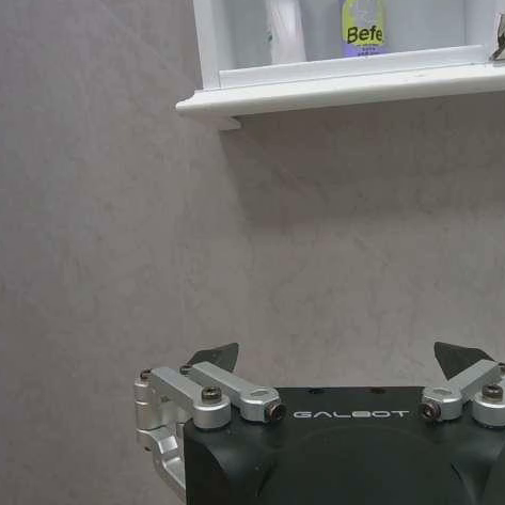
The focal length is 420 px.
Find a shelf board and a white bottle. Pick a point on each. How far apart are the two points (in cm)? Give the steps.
Shelf board: pixel (212, 107), depth ≈ 39.5 cm
White bottle: pixel (284, 11), depth ≈ 42.8 cm
Difference in the image plane ≈ 12.8 cm
Depth difference = 42.8 - 39.5 = 3.3 cm
Distance = √(difference in the image plane² + depth difference²) = √(12.8² + 3.3²) = 13.2 cm
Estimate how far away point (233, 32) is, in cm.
48.3
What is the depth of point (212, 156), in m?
0.526
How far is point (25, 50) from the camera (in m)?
0.522
